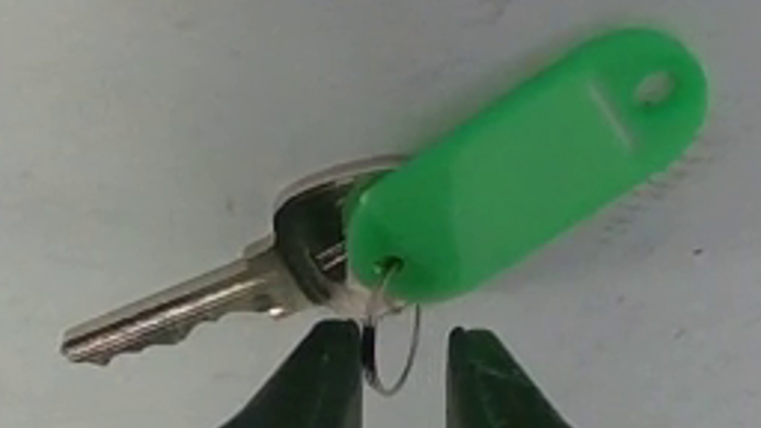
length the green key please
2.0 inches
